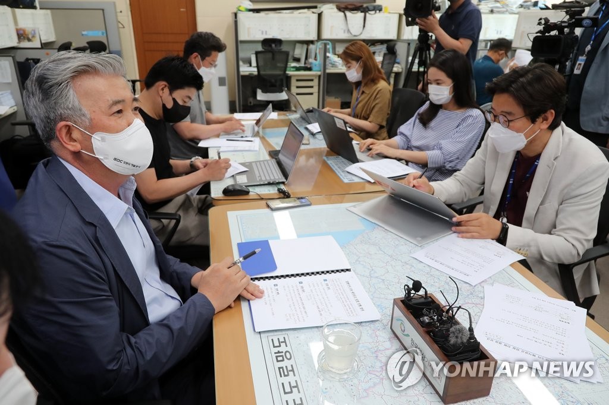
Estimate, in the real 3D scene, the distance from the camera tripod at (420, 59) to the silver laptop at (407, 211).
about 5.7 ft
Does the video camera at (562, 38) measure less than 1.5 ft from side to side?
yes
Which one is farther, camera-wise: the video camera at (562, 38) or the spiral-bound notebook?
the video camera
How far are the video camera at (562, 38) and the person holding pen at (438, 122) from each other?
about 2.6 ft
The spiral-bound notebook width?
about 0.9 ft
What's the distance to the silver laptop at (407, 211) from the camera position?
about 5.2 ft
